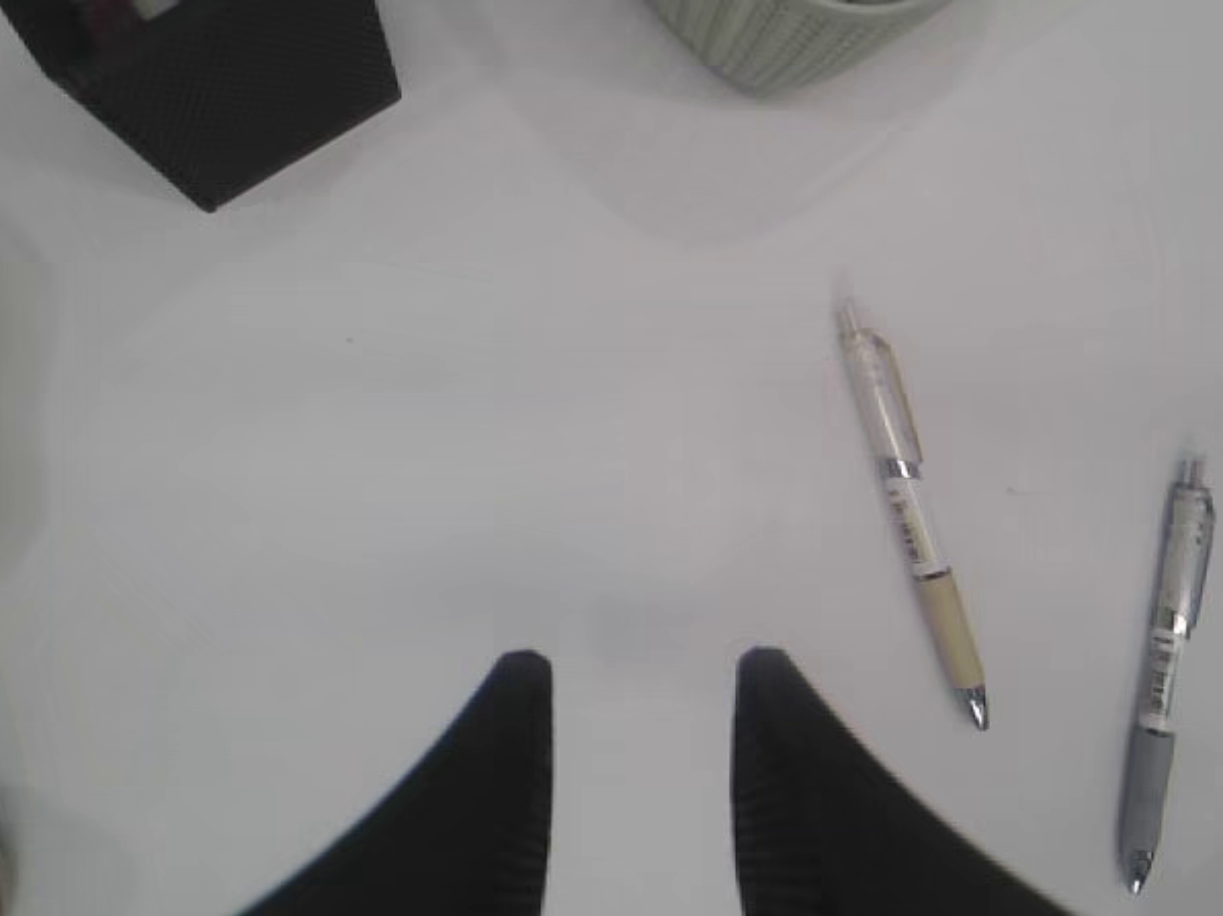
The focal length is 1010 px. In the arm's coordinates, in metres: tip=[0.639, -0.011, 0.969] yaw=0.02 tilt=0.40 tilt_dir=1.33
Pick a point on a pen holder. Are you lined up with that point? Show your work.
Pen holder: pixel (222, 91)
Where the gripper would land: (568, 565)
Offset right in the picture ≈ -0.089 m
Offset up in the picture ≈ 0.122 m
Picture right, in the arm's axes = (cos(yaw), sin(yaw)) = (cos(0.02), sin(0.02)) = (1.000, 0.020)
Picture up, in the arm's axes = (-sin(yaw), cos(yaw)) = (-0.020, 1.000)
Move = offset right × picture right + offset up × picture up = -0.089 × (1.000, 0.020) + 0.122 × (-0.020, 1.000) = (-0.091, 0.120) m
Goal = tip + move = (0.639, -0.011) + (-0.091, 0.120) = (0.548, 0.109) m
Length of the move = √((-0.091)² + 0.120²) = 0.151 m
Lined up (within 0.02 m)? 0.151 ≥ 0.02, so no
